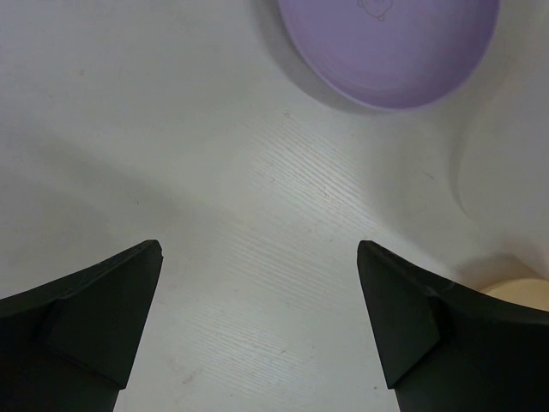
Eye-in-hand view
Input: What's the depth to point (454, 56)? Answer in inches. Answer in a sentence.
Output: Relative to the camera, point (454, 56) sits at a depth of 11.5 inches.
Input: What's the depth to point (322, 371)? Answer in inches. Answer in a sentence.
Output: Relative to the camera, point (322, 371) sits at a depth of 12.4 inches.
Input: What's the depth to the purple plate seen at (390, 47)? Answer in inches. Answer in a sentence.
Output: Relative to the camera, the purple plate seen at (390, 47) sits at a depth of 11.2 inches.
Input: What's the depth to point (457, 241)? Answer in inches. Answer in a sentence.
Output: Relative to the camera, point (457, 241) sits at a depth of 13.1 inches.
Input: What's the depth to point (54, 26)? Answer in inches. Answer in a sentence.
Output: Relative to the camera, point (54, 26) sits at a depth of 9.0 inches.
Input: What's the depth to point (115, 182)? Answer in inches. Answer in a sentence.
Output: Relative to the camera, point (115, 182) sits at a depth of 9.8 inches.
